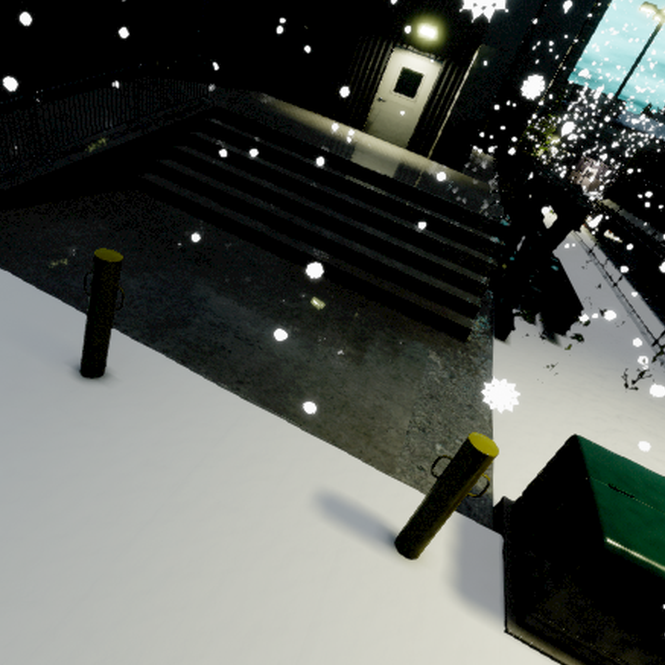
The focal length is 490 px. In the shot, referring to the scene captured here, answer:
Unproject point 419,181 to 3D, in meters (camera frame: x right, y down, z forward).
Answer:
(1.77, -3.17, 10.88)

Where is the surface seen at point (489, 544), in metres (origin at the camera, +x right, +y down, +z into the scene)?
(1.31, 1.82, 4.25)

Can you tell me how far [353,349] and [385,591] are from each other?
351cm

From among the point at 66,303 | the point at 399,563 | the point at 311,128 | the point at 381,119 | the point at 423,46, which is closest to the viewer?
the point at 399,563

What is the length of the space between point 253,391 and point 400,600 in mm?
2366

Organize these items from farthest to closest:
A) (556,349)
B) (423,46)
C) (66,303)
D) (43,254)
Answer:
1. (423,46)
2. (556,349)
3. (43,254)
4. (66,303)

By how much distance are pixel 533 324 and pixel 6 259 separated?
954 centimetres

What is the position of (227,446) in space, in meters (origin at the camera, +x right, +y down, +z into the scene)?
(-0.91, 0.98, 4.03)

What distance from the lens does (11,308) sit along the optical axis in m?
4.45

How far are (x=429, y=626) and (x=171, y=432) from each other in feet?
7.83

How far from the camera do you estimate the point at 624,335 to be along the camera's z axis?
12513 mm

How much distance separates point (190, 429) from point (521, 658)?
2930 millimetres

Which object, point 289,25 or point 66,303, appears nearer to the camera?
point 66,303

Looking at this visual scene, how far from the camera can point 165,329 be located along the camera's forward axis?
5269 mm

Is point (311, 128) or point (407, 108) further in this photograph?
point (407, 108)

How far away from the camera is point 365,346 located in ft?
22.2

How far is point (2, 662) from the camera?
84.3 inches

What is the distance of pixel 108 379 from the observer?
4.12 metres

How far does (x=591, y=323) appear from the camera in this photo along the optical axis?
12.4m

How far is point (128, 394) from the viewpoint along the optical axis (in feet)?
13.3

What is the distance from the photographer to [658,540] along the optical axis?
11.1 ft

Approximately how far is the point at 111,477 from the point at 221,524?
860 mm

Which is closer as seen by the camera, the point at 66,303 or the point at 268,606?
the point at 268,606
